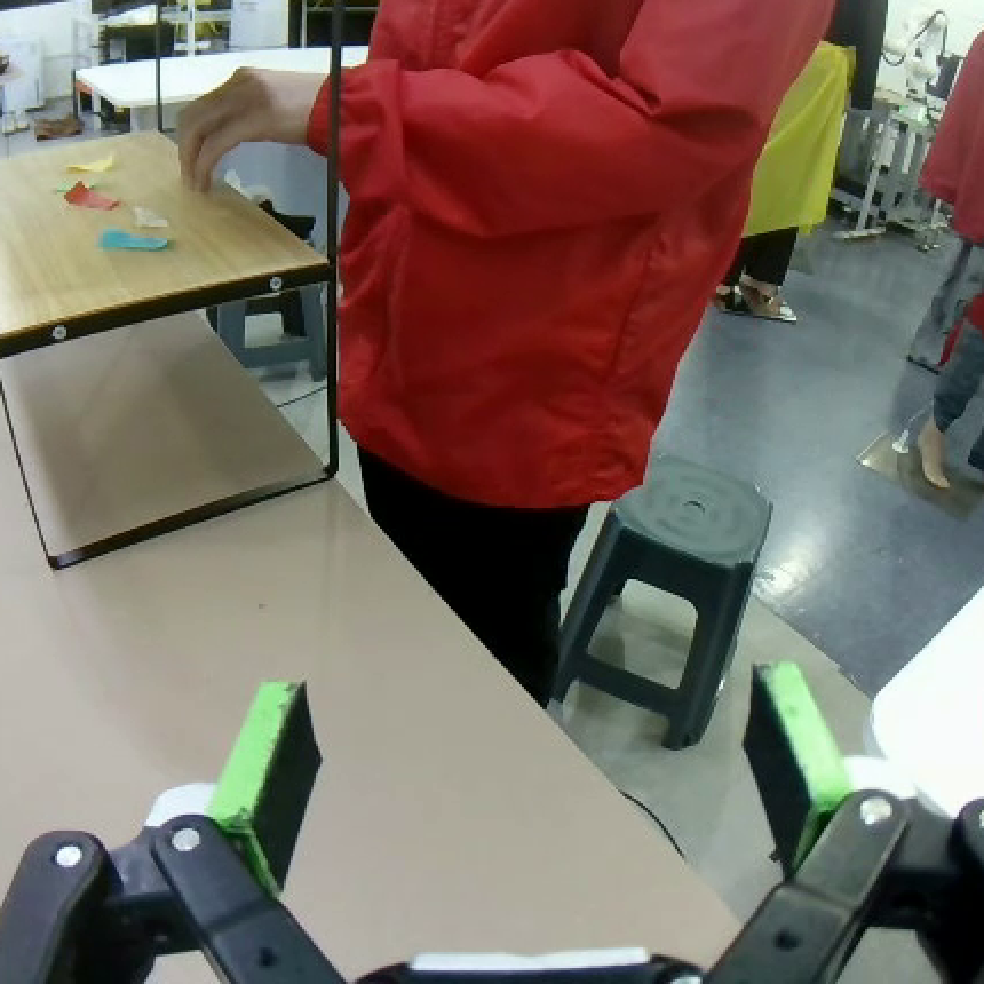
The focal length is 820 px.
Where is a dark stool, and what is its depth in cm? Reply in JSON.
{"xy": [687, 536], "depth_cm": 126.7}
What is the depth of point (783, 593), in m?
1.783
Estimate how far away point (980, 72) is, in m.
1.713
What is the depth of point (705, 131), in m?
0.470
